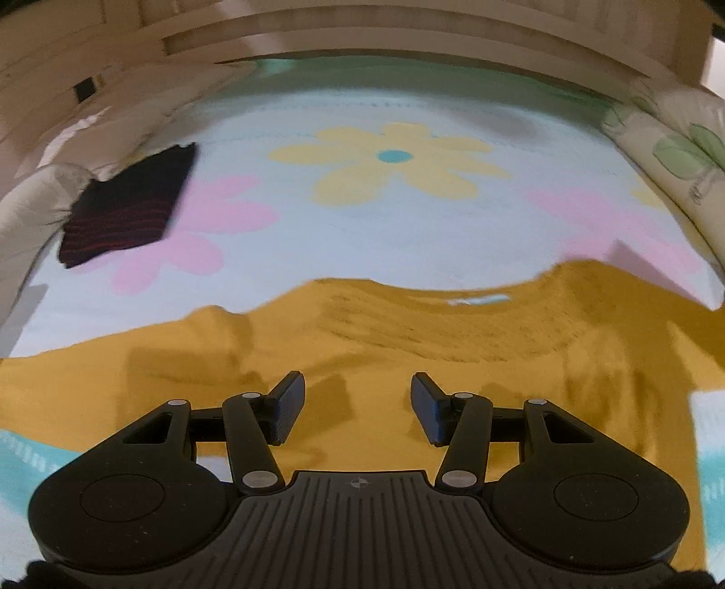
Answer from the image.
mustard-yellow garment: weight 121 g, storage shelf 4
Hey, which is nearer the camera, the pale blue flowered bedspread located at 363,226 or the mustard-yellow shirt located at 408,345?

The mustard-yellow shirt.

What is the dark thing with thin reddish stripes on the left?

It is a piece of folded dark fabric.

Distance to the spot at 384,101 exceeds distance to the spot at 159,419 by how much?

49.5 cm.

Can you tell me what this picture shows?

A mustard-yellow garment is spread out on a bed with a flowered cover, with pillows and a small dark folded cloth nearby and a black gripper in the foreground.

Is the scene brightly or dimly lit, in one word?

Brightly

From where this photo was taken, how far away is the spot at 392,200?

37.7 cm.

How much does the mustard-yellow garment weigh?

The mustard-yellow garment weighs 121 g.

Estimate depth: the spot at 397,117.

52.8 cm.

